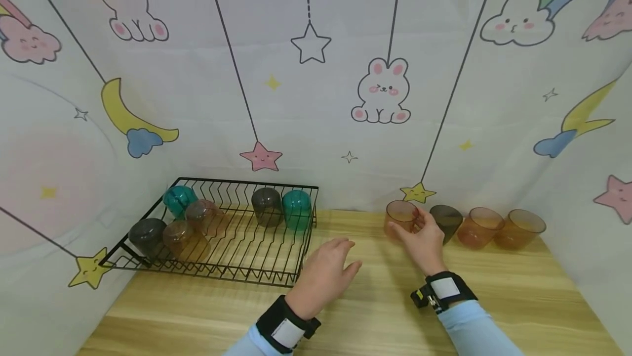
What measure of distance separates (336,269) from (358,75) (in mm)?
384

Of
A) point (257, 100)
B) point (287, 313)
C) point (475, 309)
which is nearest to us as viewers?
point (287, 313)

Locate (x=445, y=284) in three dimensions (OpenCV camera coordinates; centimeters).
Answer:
(21.6, 20.5, 41.8)

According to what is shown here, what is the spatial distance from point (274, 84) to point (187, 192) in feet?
1.324

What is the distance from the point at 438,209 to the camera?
590 mm

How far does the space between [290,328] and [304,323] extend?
22 millimetres

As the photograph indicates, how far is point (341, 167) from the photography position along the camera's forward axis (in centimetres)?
61.8

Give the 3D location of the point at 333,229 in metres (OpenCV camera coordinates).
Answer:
(0.038, 0.158, 0.664)

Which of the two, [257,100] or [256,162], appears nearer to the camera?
[257,100]

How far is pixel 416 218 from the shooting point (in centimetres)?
57.3

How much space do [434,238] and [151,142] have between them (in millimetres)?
705

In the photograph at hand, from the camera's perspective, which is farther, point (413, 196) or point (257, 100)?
point (413, 196)

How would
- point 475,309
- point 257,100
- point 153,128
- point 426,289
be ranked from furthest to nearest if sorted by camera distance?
point 153,128, point 257,100, point 426,289, point 475,309

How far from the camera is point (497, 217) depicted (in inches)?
24.12

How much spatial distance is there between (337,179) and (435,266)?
313mm

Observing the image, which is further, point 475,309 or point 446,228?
point 446,228

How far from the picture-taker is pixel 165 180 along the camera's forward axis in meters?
0.653

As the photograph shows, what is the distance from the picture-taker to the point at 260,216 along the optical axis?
637 millimetres

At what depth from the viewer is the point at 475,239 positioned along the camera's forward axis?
0.612 meters

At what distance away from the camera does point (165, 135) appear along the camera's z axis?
0.591 meters

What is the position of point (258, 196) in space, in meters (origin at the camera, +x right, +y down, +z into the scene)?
(-0.160, 0.053, 0.630)

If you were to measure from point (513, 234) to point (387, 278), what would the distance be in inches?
14.02

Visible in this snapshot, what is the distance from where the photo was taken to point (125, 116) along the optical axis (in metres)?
0.543
